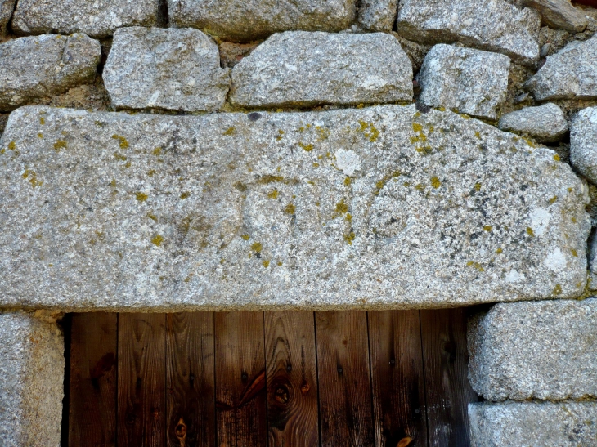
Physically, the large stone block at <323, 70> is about 40 cm in length.
